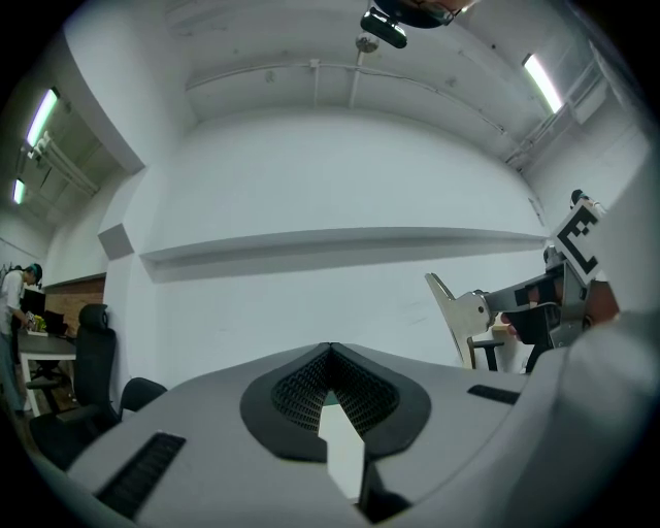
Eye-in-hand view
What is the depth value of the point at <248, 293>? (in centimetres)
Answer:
About 79.0 centimetres from the camera.
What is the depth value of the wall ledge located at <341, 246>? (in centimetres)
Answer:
About 92.7 centimetres from the camera.
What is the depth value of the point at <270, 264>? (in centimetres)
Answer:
About 85.4 centimetres from the camera.
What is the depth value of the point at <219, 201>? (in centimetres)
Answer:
About 76.7 centimetres from the camera.
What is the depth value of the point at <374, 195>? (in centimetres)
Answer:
About 84.5 centimetres from the camera.
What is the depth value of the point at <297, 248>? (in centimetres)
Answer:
About 89.8 centimetres from the camera.
